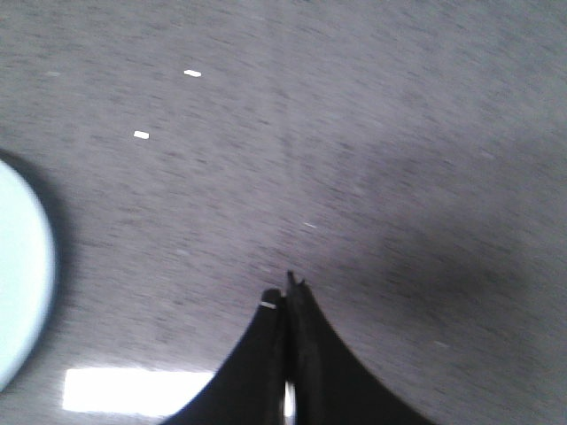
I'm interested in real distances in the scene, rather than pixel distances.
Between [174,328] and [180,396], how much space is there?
40mm

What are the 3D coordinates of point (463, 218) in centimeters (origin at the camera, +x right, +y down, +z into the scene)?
(11.7, 1.0, 28.0)

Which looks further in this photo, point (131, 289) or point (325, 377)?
point (131, 289)

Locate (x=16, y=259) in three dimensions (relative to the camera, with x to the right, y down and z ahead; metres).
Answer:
(-0.169, 0.037, 0.282)

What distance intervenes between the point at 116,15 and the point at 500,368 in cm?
35.0

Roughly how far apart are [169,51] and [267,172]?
116 mm

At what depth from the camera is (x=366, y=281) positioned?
10.80 inches

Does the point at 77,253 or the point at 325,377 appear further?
the point at 77,253

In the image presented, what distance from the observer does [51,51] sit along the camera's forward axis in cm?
32.0

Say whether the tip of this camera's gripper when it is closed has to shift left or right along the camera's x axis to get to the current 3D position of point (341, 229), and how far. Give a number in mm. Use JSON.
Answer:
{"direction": "right", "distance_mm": 36}

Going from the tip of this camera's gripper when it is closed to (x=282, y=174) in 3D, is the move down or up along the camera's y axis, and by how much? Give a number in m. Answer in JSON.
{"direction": "up", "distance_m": 0.050}

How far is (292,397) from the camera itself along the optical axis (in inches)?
3.84

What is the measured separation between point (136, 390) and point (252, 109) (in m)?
0.20

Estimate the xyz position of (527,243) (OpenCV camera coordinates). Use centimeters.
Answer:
(15.4, 2.5, 27.4)

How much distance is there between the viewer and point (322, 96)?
30.2 centimetres

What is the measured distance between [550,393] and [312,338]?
24.2cm

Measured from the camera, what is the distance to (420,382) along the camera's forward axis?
0.855ft

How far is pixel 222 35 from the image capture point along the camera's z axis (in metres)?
0.32

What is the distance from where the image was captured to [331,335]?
0.09 meters

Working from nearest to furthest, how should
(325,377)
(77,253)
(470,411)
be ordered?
(325,377) < (470,411) < (77,253)

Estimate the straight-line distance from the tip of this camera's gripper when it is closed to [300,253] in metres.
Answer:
0.16

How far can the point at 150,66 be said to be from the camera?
12.36 inches

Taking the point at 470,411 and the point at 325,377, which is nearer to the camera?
the point at 325,377

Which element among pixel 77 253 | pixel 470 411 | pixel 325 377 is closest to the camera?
pixel 325 377

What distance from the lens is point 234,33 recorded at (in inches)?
12.45

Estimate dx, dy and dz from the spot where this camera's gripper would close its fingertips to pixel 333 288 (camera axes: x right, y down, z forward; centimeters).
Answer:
(3.0, 2.2, 15.8)
